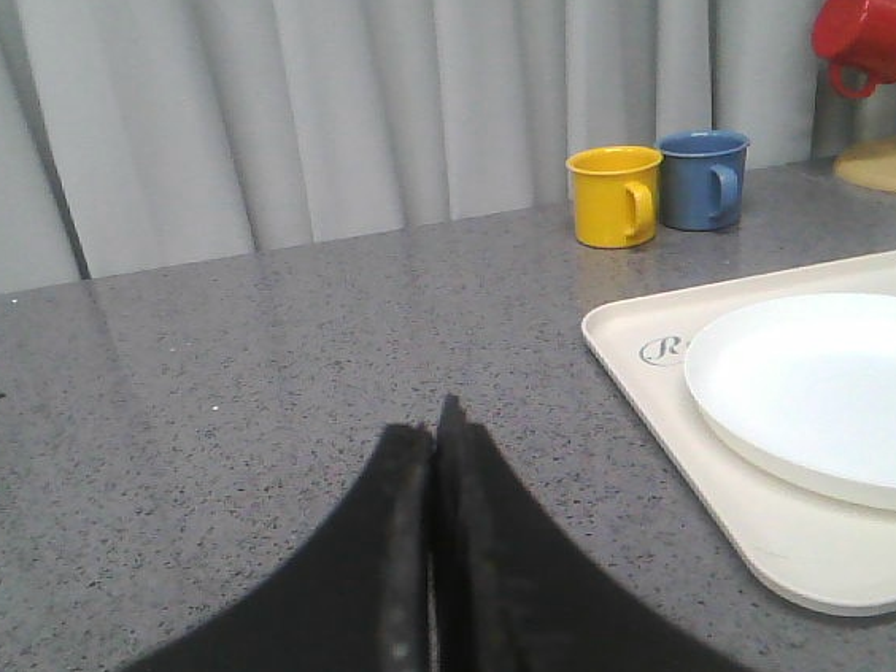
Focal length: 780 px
Planning a pinch grasp on the blue mug: how wide is it? My estimate is 0.06 m.
What's the distance to the round white plate from the camera position? That's 0.42 m.
In this picture, how far from the camera is the blue mug? About 0.63 m from the camera.
